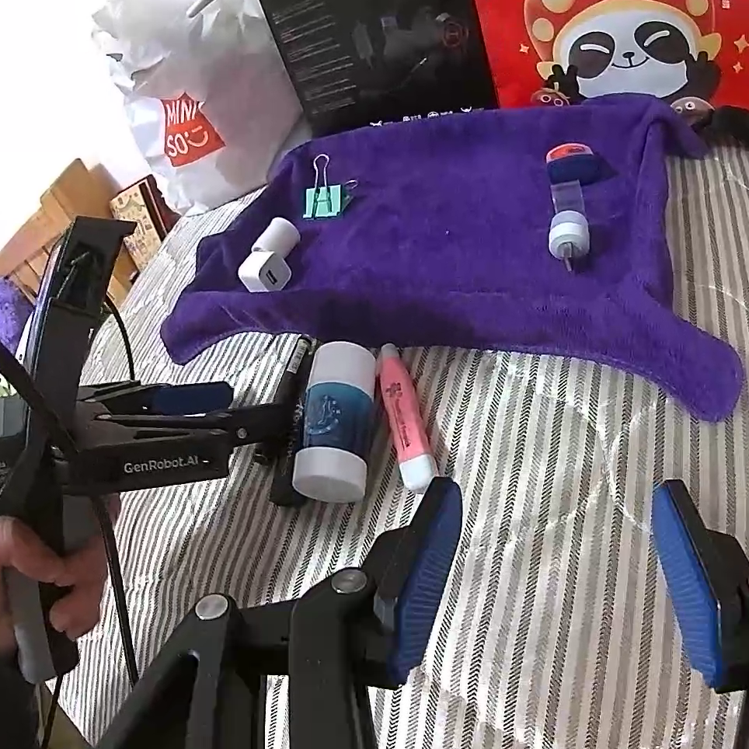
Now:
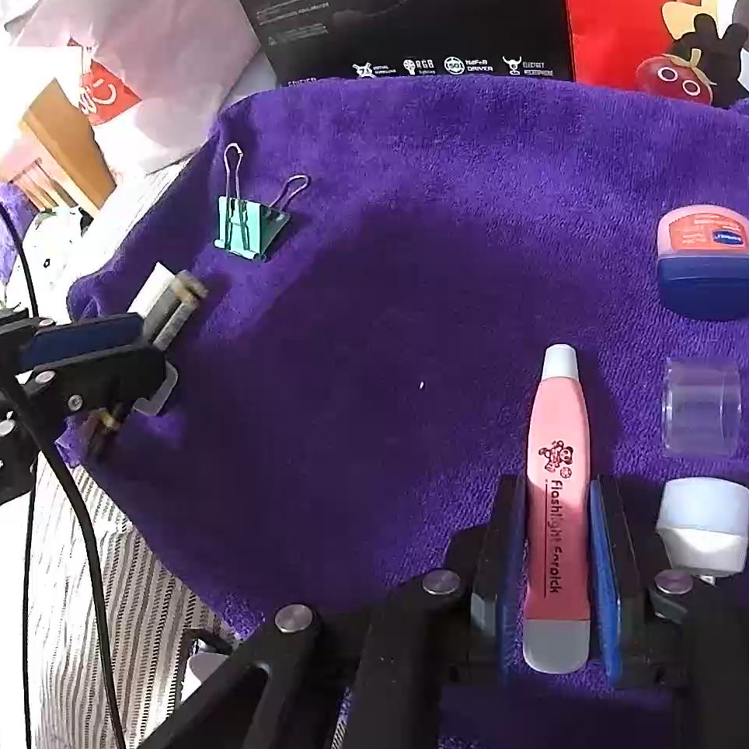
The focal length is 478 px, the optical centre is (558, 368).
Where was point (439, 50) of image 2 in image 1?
[425, 108]
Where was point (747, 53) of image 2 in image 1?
[579, 77]
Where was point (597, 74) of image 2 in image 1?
[511, 104]
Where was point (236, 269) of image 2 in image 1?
[323, 224]
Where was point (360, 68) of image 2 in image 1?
[374, 124]
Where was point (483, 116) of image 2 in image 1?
[460, 134]
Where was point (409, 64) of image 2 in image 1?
[406, 118]
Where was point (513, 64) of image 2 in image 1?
[467, 110]
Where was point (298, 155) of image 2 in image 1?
[351, 170]
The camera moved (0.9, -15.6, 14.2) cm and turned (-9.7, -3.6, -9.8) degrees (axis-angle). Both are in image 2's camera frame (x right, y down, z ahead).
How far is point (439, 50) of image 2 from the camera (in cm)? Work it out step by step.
Match in image 1: (425, 108)
Lens distortion: too large to triangulate
Depth by eye ~ 20.4 cm
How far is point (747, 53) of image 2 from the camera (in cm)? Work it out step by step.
Match in image 1: (579, 77)
Lens distortion: too large to triangulate
Depth by eye ~ 14.1 cm
